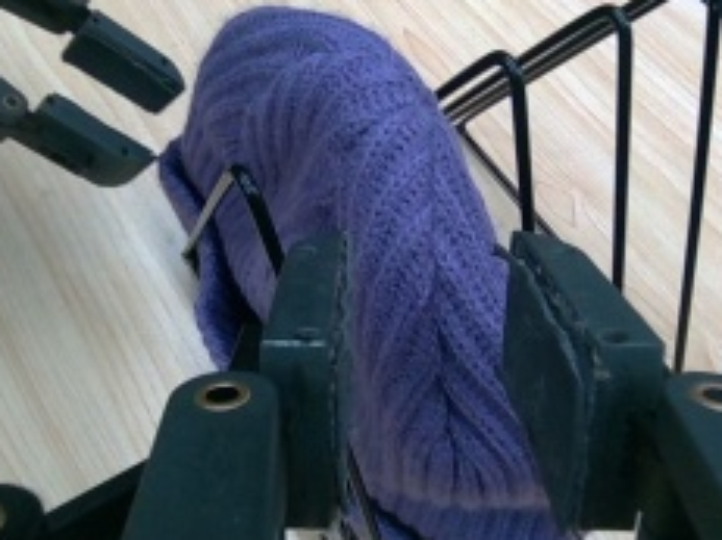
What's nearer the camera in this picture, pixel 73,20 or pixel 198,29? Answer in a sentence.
Comparing pixel 73,20 and pixel 198,29, the smaller distance from the camera belongs to pixel 73,20.

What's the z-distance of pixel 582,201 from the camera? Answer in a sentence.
In camera coordinates, pixel 582,201 has a depth of 34.3 centimetres.

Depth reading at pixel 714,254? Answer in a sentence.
From the viewpoint of this photo, pixel 714,254 is 33.2 centimetres away.

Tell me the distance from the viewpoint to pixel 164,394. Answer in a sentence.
The scene depth at pixel 164,394 is 28.8 centimetres.

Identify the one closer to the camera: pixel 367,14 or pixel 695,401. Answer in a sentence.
Out of pixel 367,14 and pixel 695,401, closest to the camera is pixel 695,401.

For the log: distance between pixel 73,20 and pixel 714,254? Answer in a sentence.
The distance separating pixel 73,20 and pixel 714,254 is roughly 30.2 centimetres.

